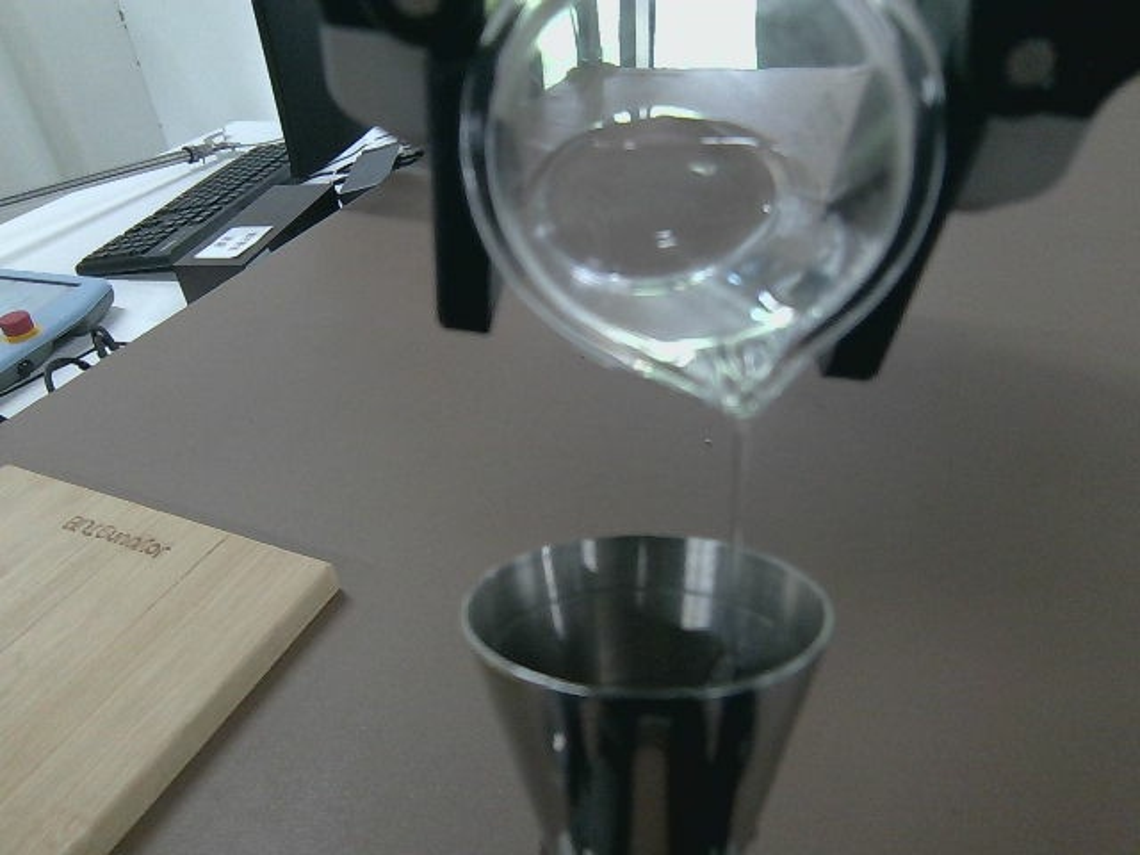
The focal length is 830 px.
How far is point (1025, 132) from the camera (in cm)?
11.6
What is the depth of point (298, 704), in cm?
34.5
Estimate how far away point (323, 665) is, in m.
0.361
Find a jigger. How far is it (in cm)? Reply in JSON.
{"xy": [647, 659], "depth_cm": 13.1}
